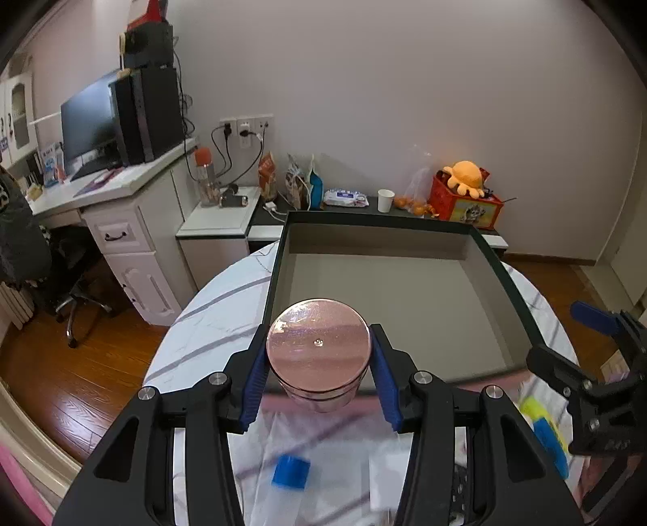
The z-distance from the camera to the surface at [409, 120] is 91.2 cm.
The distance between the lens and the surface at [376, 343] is 10.1 cm.
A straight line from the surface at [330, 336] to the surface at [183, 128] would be 114.6 cm long.
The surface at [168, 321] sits 98.7 cm from the camera.
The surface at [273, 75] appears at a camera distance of 79.6 cm.
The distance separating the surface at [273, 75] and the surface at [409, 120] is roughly 61.7 cm.
